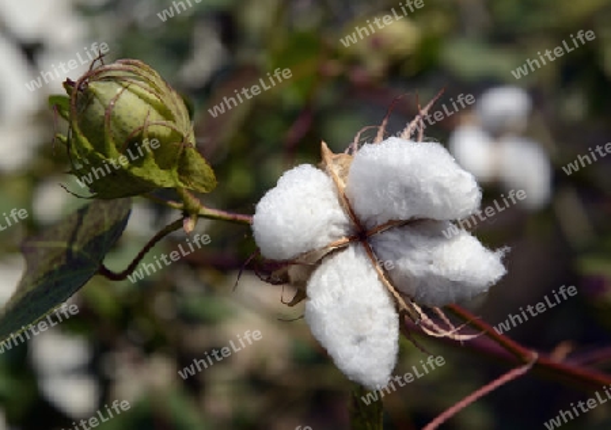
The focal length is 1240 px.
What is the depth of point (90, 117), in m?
0.38
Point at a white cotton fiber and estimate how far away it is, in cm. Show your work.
Location: (353, 316)
Endpoints: (334, 254), (378, 388)
Size in pixels = sqrt((378 - 334)^2 + (388 - 254)^2) = 141 px
Physical size: about 4.2 cm
Depth = focal length * physical size / size in pixels = 1240 * 4.2 / 141 = 36.9 cm
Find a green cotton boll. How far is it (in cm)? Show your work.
Location: (131, 133)
Endpoints: (67, 80), (208, 191)
Size in pixels = sqrt((208 - 67)^2 + (191 - 80)^2) = 179 px
Physical size: about 5.6 cm
Depth = focal length * physical size / size in pixels = 1240 * 5.6 / 179 = 38.8 cm
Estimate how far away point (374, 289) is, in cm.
37.5
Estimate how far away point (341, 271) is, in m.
0.38
